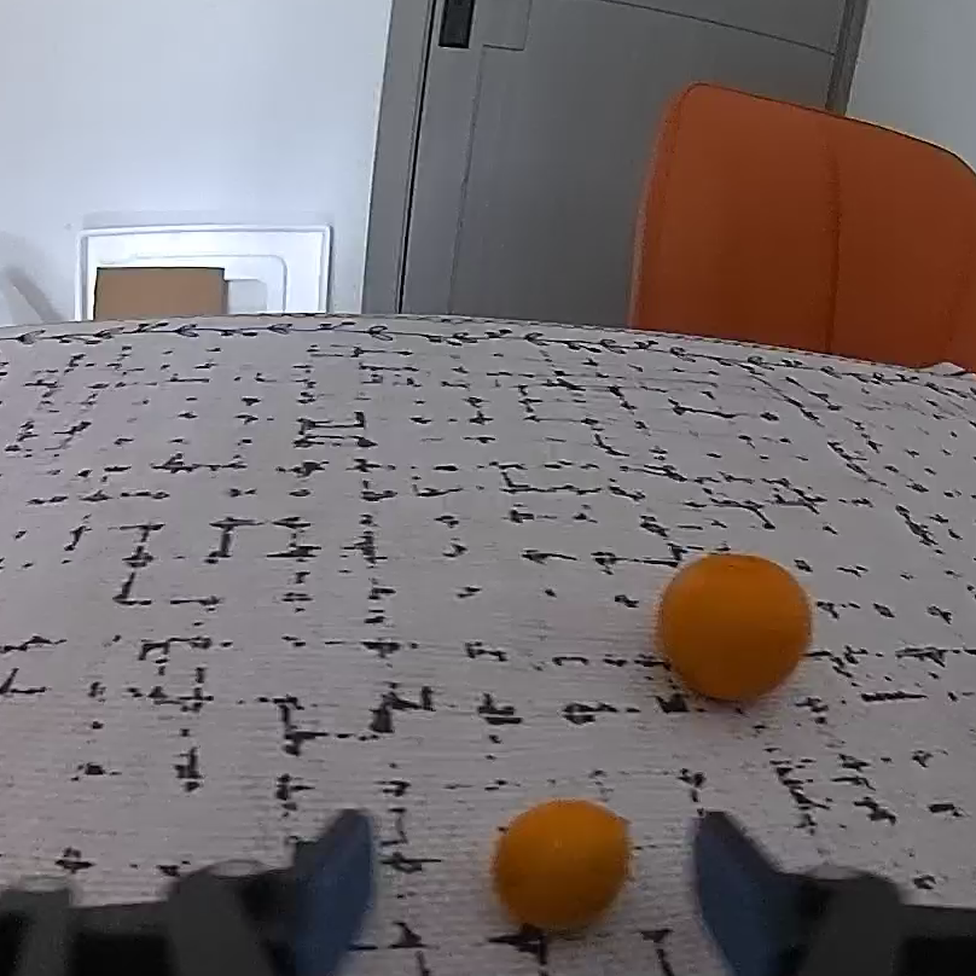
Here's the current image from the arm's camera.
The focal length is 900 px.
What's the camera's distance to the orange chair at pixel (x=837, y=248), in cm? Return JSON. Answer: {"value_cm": 74.0}
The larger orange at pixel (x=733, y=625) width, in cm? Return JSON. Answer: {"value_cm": 3.9}
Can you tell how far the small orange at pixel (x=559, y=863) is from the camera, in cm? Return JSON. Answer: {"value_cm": 15.3}
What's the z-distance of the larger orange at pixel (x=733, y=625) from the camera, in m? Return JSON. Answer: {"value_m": 0.207}
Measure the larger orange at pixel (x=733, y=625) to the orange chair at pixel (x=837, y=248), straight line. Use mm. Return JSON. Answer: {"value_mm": 671}
